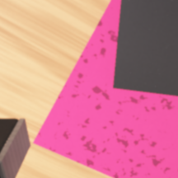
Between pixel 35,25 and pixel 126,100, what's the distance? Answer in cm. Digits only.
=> 9.2
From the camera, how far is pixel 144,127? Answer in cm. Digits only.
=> 28.8
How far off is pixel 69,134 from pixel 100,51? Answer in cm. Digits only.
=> 8.8
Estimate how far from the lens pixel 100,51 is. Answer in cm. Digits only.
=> 25.6
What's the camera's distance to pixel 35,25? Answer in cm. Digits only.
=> 25.7
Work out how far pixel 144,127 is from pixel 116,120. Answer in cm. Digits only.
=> 2.5
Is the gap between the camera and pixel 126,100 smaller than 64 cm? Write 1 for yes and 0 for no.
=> 1
